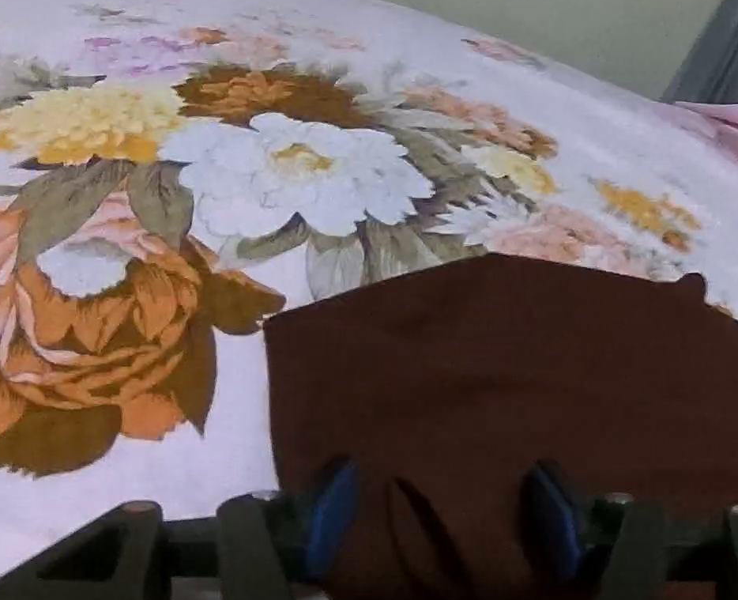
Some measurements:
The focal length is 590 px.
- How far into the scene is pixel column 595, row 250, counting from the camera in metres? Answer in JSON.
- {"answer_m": 0.290}
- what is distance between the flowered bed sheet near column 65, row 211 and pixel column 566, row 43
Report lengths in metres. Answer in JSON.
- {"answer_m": 1.562}
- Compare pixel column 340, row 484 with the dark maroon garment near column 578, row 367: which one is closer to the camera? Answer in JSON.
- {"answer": "pixel column 340, row 484"}
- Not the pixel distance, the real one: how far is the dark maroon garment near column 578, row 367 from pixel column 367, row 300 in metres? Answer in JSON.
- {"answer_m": 0.075}
